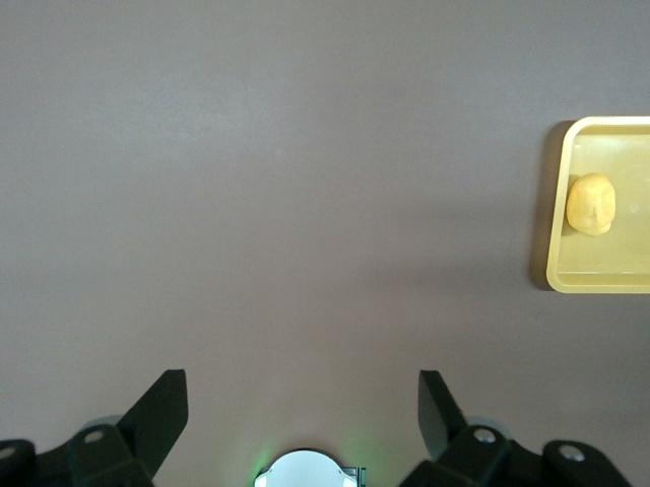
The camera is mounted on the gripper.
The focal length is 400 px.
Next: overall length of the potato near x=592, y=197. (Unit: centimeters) Probably 9.2 cm.
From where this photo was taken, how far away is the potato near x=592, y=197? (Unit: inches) Approximately 22.2 in.
